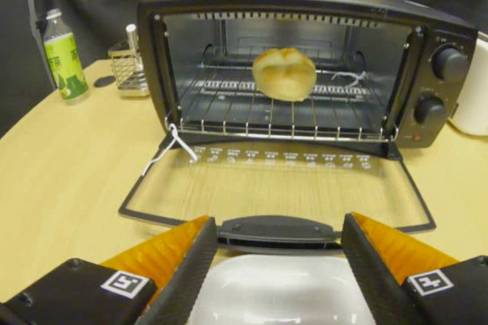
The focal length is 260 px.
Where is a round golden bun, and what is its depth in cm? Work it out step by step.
Pixel: (282, 67)
Edge pixels: (253, 74), (315, 74)
Apparent span = 315 - 253 = 62 px
True span ~ 6.4 cm
Depth = focal length * true span / apparent span = 260 * 6.4 / 62 = 26.8 cm
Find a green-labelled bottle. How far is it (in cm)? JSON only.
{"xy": [66, 67], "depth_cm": 34.6}
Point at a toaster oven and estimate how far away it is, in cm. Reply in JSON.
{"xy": [302, 154], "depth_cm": 30.1}
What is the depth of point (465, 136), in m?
0.347
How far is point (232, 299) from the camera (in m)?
0.143
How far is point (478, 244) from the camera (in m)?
0.172
